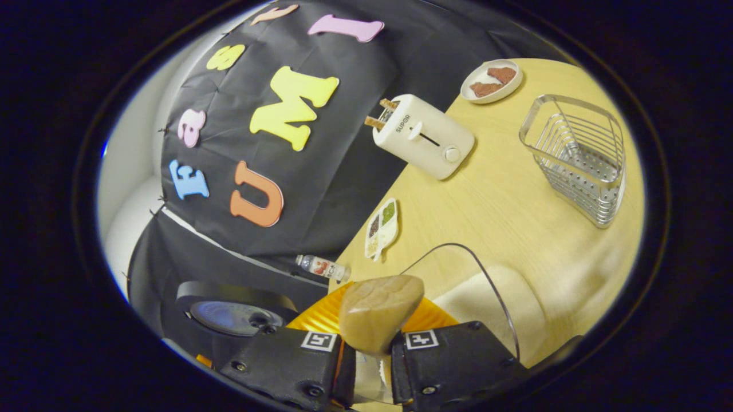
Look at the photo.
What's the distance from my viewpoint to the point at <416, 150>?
30.0 cm

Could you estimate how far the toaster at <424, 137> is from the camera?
27.8 cm

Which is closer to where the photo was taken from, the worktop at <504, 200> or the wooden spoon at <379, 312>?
The wooden spoon

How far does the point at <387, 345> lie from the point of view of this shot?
6.5 cm

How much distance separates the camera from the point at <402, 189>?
56.4 cm

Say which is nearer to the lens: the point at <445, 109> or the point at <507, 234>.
The point at <507, 234>

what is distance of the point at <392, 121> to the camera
28.0 cm

